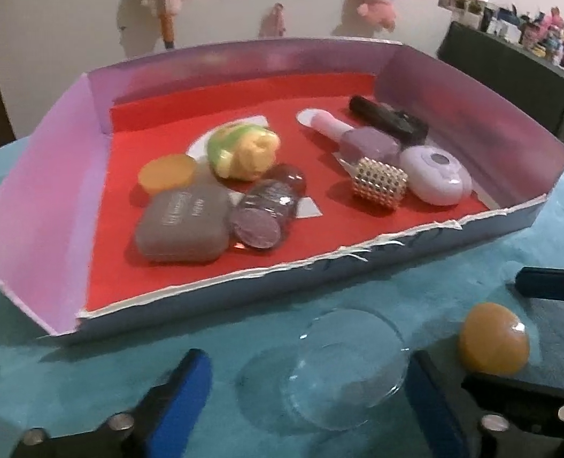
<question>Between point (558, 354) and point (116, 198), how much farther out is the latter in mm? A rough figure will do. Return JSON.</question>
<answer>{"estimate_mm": 81}</answer>
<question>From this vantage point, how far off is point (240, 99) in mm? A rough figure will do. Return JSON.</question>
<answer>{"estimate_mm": 285}</answer>
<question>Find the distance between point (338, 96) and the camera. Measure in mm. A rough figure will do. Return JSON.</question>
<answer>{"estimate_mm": 309}</answer>
